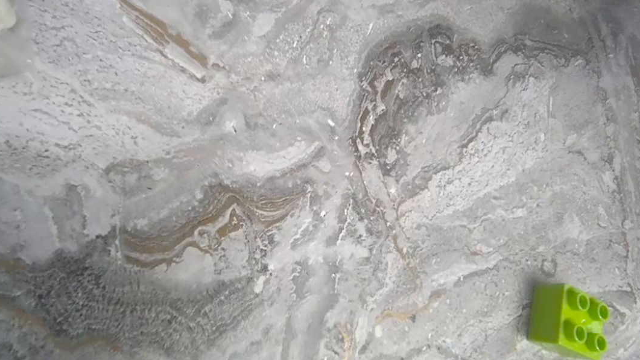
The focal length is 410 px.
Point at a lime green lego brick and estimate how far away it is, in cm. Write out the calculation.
Position in the image: (568, 315)
Edges: (565, 355), (575, 288)
Apparent size = √((575 - 565)² + (355 - 288)²) = 68 px
True size ≈ 3.4 cm
Distance from the camera = focal length × true size / apparent size = 410 × 3.4 / 68 = 20.5 cm
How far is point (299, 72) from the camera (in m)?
0.20
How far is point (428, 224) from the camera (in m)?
0.21
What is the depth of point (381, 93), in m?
0.22
